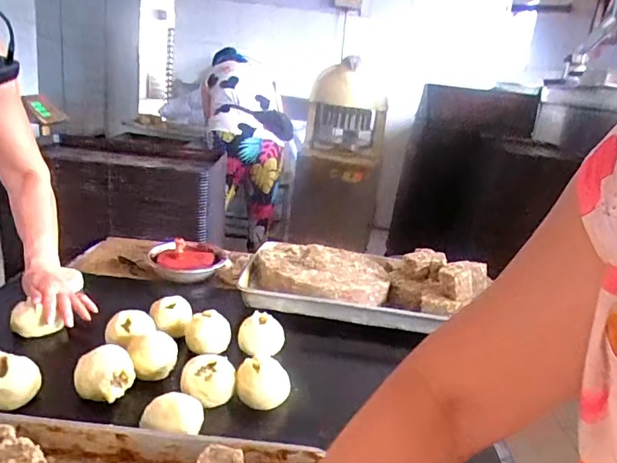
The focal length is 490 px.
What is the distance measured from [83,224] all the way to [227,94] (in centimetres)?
153.0

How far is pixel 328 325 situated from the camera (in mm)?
995

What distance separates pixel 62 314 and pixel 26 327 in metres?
0.058

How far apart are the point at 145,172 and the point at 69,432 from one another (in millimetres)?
862

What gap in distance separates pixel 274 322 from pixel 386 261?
50.7 cm

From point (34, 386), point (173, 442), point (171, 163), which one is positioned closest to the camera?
point (173, 442)

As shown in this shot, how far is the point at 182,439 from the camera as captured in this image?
606 millimetres

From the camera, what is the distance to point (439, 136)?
2.816 meters

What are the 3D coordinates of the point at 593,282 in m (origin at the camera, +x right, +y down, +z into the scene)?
(0.172, 0.031, 0.299)

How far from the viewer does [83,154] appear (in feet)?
5.055

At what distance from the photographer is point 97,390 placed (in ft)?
2.285

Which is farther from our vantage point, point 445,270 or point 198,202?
point 198,202

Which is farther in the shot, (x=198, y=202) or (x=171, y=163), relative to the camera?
(x=171, y=163)

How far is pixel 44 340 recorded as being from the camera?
0.860 m

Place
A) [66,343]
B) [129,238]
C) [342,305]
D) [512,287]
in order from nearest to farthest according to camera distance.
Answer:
[512,287], [66,343], [342,305], [129,238]

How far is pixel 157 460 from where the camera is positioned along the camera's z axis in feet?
1.988

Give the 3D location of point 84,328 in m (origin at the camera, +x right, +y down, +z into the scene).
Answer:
(-0.404, 0.174, 0.892)

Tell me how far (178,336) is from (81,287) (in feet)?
1.002

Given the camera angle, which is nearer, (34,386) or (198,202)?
(34,386)

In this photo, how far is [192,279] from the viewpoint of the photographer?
1.108 m

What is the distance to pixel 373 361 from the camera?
40.87 inches

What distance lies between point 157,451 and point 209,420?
0.390 ft

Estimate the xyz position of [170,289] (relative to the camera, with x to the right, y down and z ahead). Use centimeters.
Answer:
(-31.2, 13.0, 112.0)
